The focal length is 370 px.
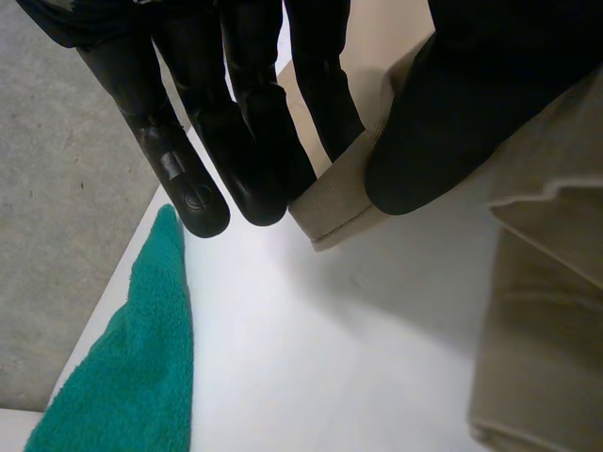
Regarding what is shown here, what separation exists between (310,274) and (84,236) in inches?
19.94

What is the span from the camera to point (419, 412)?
133mm

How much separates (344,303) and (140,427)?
172mm

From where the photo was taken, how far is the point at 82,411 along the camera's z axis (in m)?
0.26

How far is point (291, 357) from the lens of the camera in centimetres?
19.2

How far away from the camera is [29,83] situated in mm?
504

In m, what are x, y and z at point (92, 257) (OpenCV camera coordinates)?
(-0.336, 0.045, 0.589)

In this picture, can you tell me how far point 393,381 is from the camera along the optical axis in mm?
145

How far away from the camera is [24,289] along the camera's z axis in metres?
0.55

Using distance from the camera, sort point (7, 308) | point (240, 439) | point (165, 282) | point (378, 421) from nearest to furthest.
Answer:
1. point (378, 421)
2. point (240, 439)
3. point (165, 282)
4. point (7, 308)

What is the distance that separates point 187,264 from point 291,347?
0.18 m

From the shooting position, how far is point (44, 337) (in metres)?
0.58

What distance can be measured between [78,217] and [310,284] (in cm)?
50.6

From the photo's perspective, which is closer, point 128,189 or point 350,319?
point 350,319

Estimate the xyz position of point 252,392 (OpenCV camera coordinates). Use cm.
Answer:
(-2.8, 9.1, 20.5)

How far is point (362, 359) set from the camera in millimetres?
160

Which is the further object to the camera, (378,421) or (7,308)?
(7,308)
